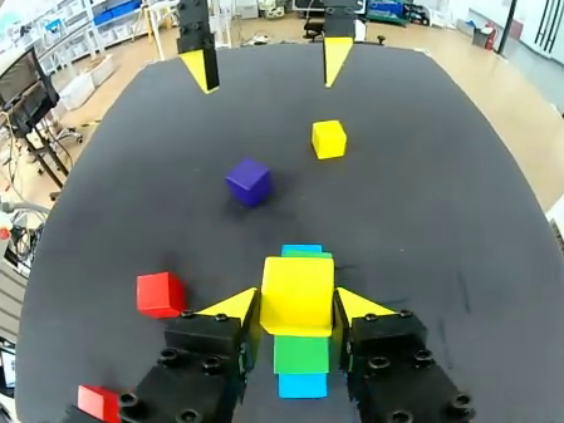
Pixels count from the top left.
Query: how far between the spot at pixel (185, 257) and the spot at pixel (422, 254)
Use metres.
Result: 0.220 metres.
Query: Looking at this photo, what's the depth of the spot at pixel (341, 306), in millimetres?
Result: 93 millimetres.
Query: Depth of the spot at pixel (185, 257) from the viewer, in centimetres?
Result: 23.4 centimetres.
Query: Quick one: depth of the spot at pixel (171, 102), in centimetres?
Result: 39.1 centimetres.
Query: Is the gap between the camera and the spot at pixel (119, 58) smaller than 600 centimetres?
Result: Yes.
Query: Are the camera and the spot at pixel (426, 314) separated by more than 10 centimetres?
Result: Yes.
